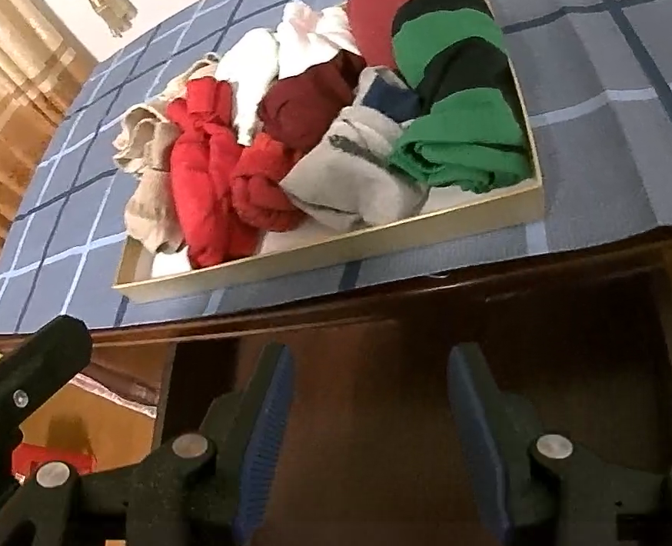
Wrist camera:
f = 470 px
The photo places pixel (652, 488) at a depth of 6.4 cm.
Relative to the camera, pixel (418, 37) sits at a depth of 23.6 cm.
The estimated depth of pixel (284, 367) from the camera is 10.8 cm.
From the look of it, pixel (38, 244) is 48.8 cm from the camera.
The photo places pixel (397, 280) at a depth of 24.0 cm.
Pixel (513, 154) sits 20.2 cm from the camera.
